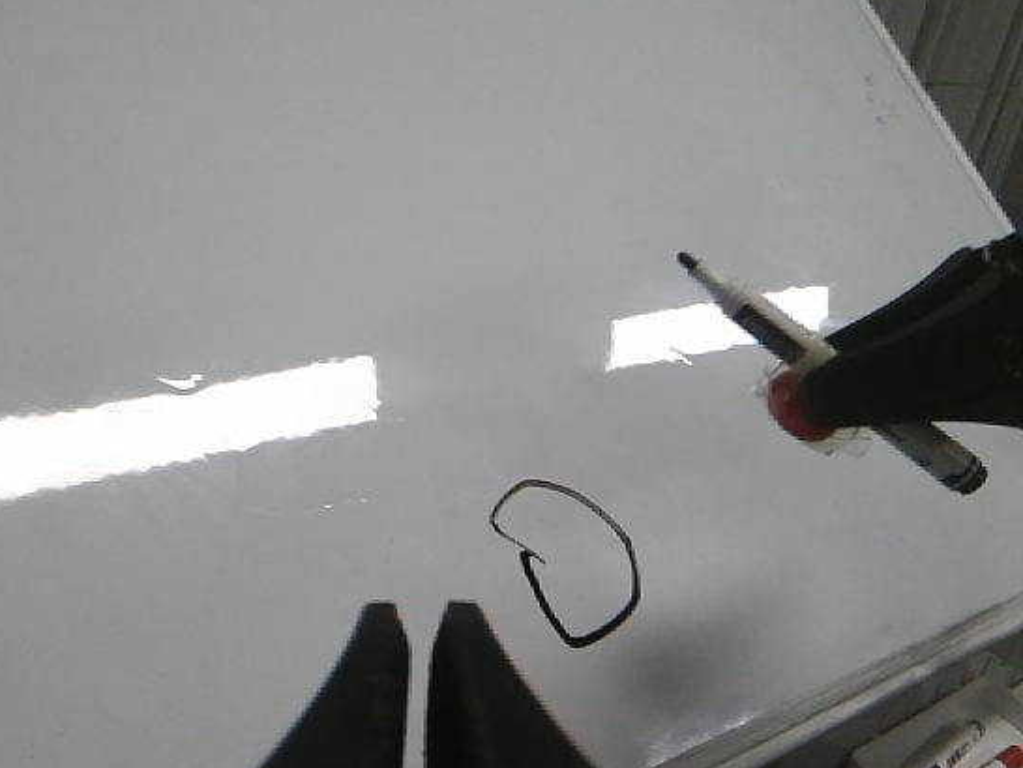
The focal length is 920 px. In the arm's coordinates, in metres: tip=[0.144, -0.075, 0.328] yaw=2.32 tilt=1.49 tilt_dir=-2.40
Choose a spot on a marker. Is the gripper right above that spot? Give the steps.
Marker: pixel (920, 443)
Where the gripper would land: (421, 669)
Error right in the image ≈ 0.191 m
Error up in the image ≈ 0.210 m
Image right, in the arm's axes = (cos(yaw), sin(yaw)) = (cos(2.32), sin(2.32)) = (-0.681, 0.732)
Image up, in the arm's axes = (-sin(yaw), cos(yaw)) = (-0.732, -0.681)
Move = error right × image right + error up × image up = 0.191 × (-0.681, 0.732) + 0.210 × (-0.732, -0.681) = (-0.284, -0.003) m
Goal = tip + move = (0.144, -0.075) + (-0.284, -0.003) = (-0.140, -0.078) m
Length of the move = √((-0.284)² + (-0.003)²) = 0.284 m
Lined up (within 0.02 m)? 0.284 ≥ 0.02, so no
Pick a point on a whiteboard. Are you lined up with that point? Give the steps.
Whiteboard: pixel (375, 214)
Where the gripper would land: (421, 669)
Error right in the image ≈ -0.017 m
Error up in the image ≈ 0.386 m
Image right, in the arm's axes = (cos(yaw), sin(yaw)) = (cos(2.32), sin(2.32)) = (-0.681, 0.732)
Image up, in the arm's axes = (-sin(yaw), cos(yaw)) = (-0.732, -0.681)
Move = error right × image right + error up × image up = -0.017 × (-0.681, 0.732) + 0.386 × (-0.732, -0.681) = (-0.271, -0.275) m
Goal = tip + move = (0.144, -0.075) + (-0.271, -0.275) = (-0.127, -0.350) m
Length of the move = √((-0.271)² + (-0.275)²) = 0.386 m
Lined up (within 0.02 m)? 0.386 ≥ 0.02, so no
